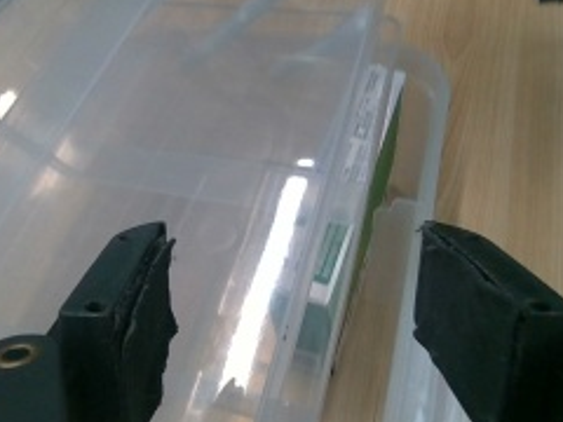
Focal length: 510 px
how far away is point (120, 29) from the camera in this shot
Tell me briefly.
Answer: About 48.4 centimetres.
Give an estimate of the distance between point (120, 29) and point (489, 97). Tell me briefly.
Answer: About 33.3 centimetres, straight-line.
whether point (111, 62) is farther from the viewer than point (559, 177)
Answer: Yep
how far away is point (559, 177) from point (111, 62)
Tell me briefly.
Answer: Somewhere around 37.1 centimetres.
